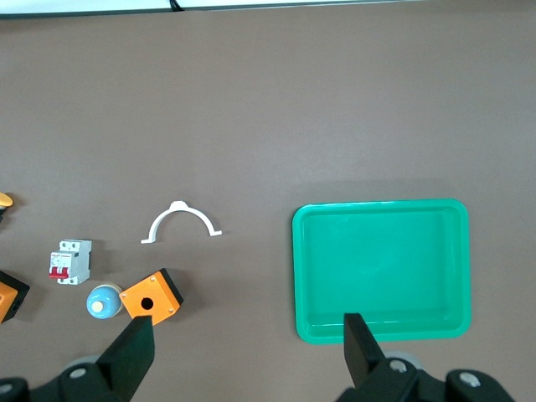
- Planning a pinch grasp on the breaker located at 69,261: how wide is it? Measure in millimeters. Tell me briefly.
- The breaker located at 69,261: about 65 mm.
- What would you say the width of the green tray is? Measure in millimeters. Tell me briefly.
- That'd be about 331 mm.
